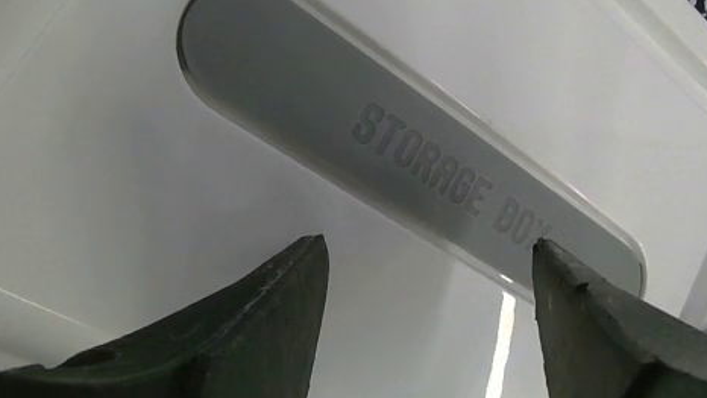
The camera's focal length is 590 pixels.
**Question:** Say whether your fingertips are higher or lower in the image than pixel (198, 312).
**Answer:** higher

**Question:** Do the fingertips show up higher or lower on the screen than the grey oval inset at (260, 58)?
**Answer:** lower

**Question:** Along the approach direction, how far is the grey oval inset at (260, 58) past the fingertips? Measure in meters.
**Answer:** 0.03 m

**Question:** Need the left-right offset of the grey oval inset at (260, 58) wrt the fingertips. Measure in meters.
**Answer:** left 0.04 m

